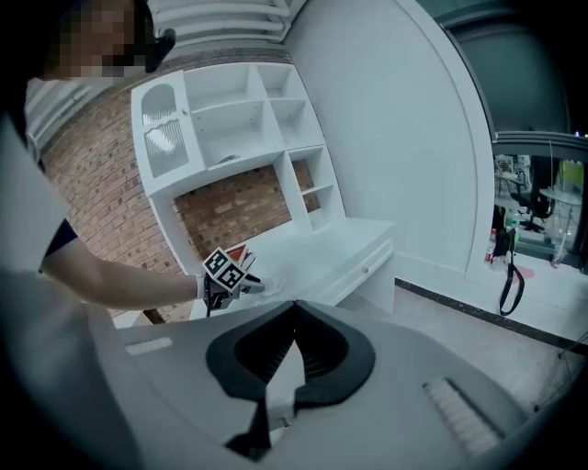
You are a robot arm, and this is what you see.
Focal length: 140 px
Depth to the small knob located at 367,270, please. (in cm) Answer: I'd say 51.8cm.
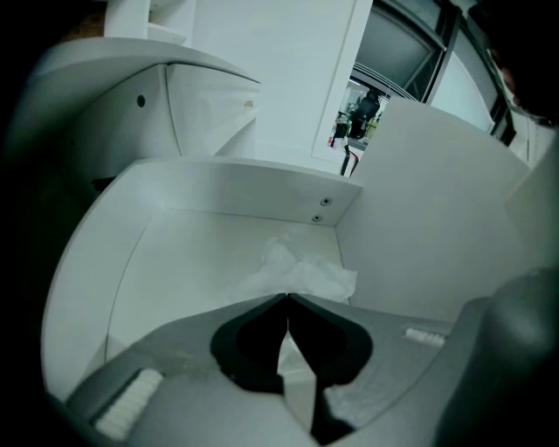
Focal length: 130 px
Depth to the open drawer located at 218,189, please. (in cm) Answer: I'd say 14.4cm.
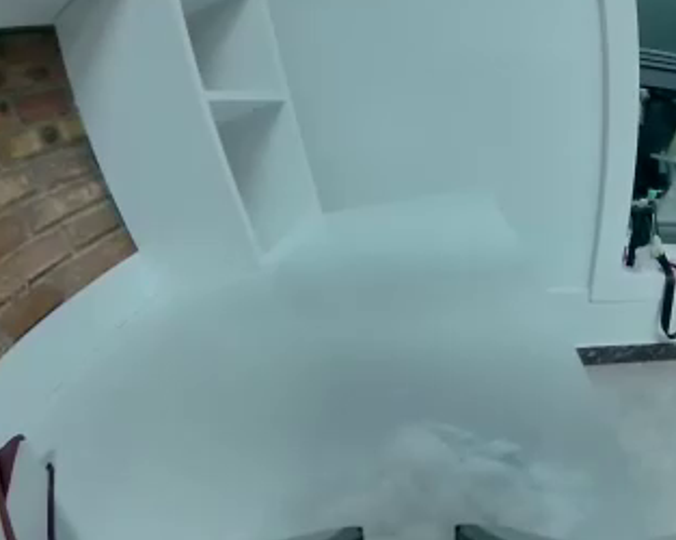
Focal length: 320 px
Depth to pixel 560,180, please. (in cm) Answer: I'd say 82.1cm.
